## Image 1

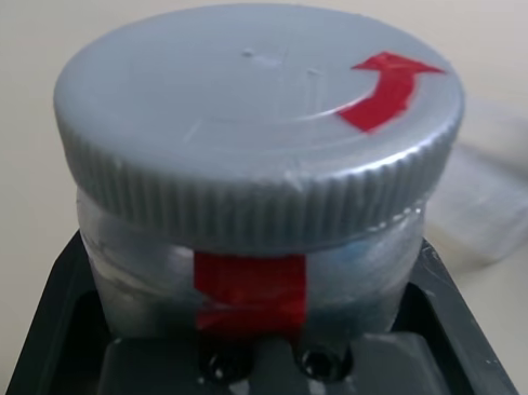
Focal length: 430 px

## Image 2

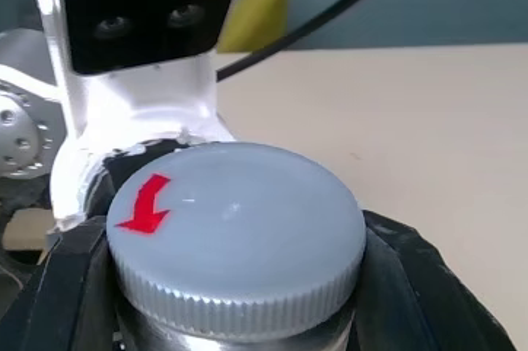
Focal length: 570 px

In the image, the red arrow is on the left.
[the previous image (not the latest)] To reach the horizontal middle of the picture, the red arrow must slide left.
